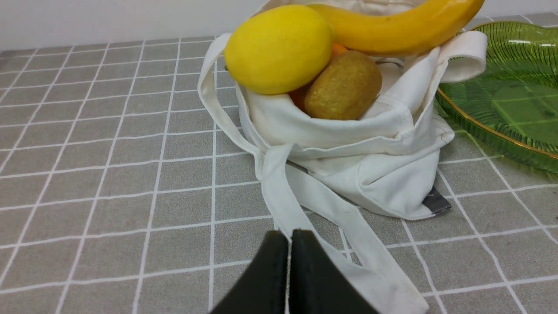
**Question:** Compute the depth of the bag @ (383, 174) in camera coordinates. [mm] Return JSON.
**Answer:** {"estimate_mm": 279}

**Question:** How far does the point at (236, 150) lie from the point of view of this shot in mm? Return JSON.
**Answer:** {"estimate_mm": 349}

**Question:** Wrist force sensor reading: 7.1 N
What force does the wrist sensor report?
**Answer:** The wrist sensor reports a force of 7.1 N.

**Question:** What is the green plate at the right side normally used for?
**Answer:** It is normally used for holding or serving food.

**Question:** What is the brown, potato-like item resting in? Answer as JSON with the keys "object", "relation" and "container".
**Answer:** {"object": "brown potato-like item", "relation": "in", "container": "white cloth bag"}

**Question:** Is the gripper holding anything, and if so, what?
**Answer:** No, the gripper does not appear to be holding anything.

